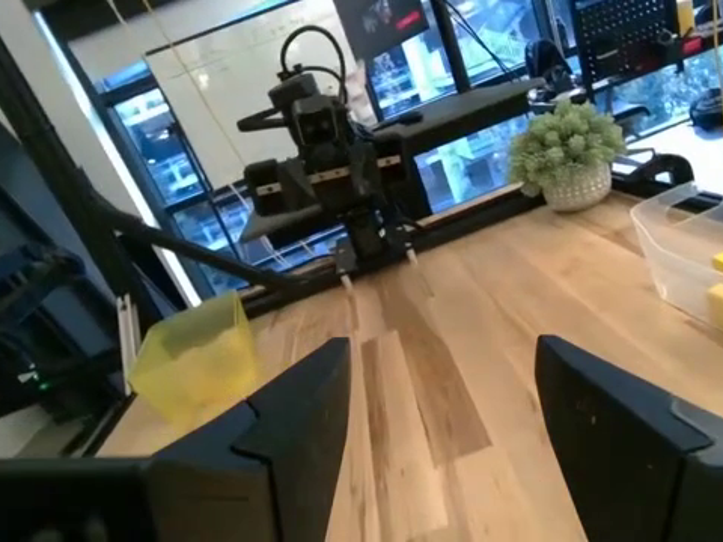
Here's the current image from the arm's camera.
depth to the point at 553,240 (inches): 24.2
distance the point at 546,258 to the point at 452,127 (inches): 24.4
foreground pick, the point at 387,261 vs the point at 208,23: point at 387,261
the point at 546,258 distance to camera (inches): 22.7
